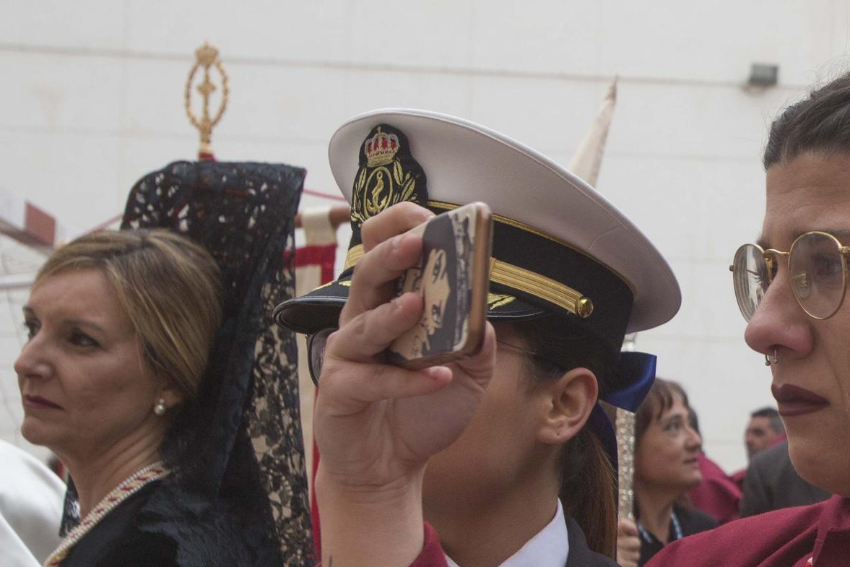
* **proximity winner the gold-rimmed glasses at column 809, row 270 vs the smartphone at column 448, row 289:** The smartphone.
* **proximity winner point column 487, row 540 vs point column 440, row 310:** Point column 440, row 310.
* **proximity winner point column 386, row 448 vs point column 716, row 565:** Point column 386, row 448.
* **estimated 3D distance, the smartphone at column 448, row 289 to the gold-rimmed glasses at column 809, row 270:** 24.0 centimetres.
